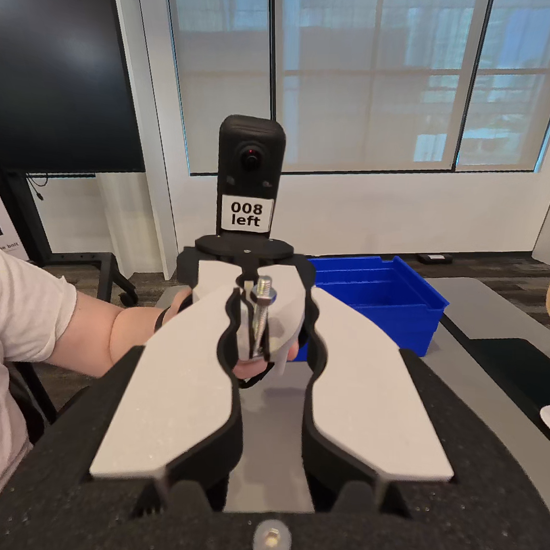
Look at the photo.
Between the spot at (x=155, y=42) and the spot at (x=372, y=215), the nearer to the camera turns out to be the spot at (x=155, y=42).
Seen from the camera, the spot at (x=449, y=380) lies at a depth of 1.5 feet.
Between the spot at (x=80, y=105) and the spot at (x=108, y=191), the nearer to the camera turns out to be the spot at (x=80, y=105).
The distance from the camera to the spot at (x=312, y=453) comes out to 0.2 feet.
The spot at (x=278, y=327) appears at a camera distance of 0.5 feet.
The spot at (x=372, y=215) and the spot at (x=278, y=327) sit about 9.9 feet from each other.
